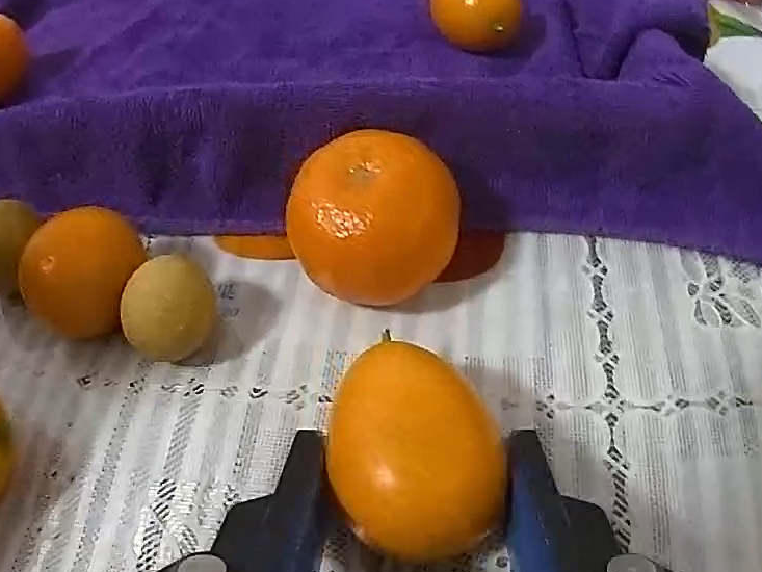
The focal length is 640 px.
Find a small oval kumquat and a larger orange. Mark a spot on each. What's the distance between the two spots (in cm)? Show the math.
Small oval kumquat: pixel (417, 451), depth ≈ 10.1 cm
Larger orange: pixel (373, 217), depth ≈ 13.5 cm
Gap in the image plane ≈ 4.2 cm
Depth gap = 13.5 - 10.1 = 3.4 cm
Distance = √(gap in the image plane² + depth gap²) = √(4.2² + 3.4²) = 5.4 cm
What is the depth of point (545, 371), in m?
0.14
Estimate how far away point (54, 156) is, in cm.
16.2
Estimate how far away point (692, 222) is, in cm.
15.7
